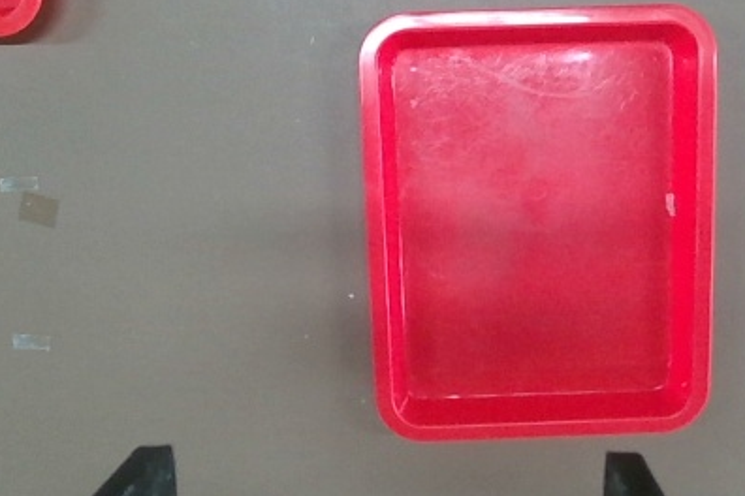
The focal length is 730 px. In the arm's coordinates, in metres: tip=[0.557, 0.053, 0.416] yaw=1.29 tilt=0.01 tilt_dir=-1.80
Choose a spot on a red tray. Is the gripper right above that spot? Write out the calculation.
Red tray: at (542, 141)
Going straight down, the gripper lands at: (430, 215)
Offset right in the image: about 0.089 m
Offset up in the image: about 0.058 m
Image right, in the arm's axes = (cos(yaw), sin(yaw)) = (cos(1.29), sin(1.29)) = (0.277, 0.961)
Image up, in the arm's axes = (-sin(yaw), cos(yaw)) = (-0.961, 0.277)
Move = offset right * image right + offset up * image up = 0.089 * (0.277, 0.961) + 0.058 * (-0.961, 0.277) = (-0.031, 0.102) m
Goal = tip + move = (0.557, 0.053) + (-0.031, 0.102) = (0.526, 0.155) m
Length of the move = sqrt((-0.031)^2 + 0.102^2) = 0.107 m
Lined up (within 0.02 m)? 0.107 >= 0.02, so no
